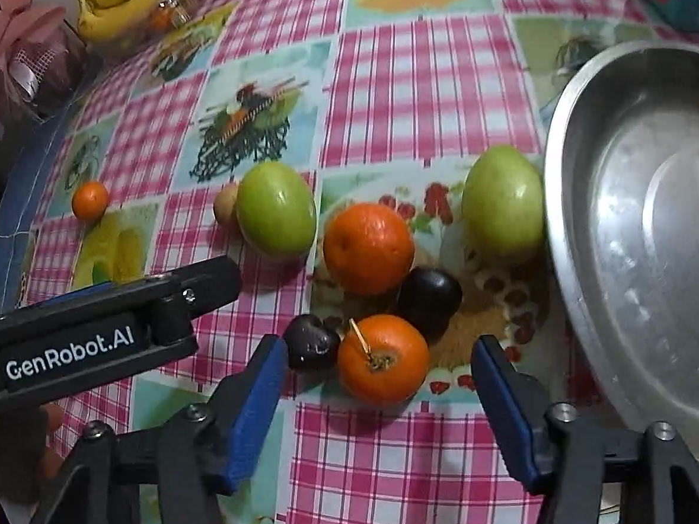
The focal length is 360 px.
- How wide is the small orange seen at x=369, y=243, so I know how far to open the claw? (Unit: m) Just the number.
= 0.038
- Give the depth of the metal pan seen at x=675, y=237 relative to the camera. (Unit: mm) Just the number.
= 137
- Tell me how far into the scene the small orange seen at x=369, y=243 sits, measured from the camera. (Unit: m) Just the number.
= 0.143
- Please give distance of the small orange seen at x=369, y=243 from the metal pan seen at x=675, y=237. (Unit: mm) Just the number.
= 153
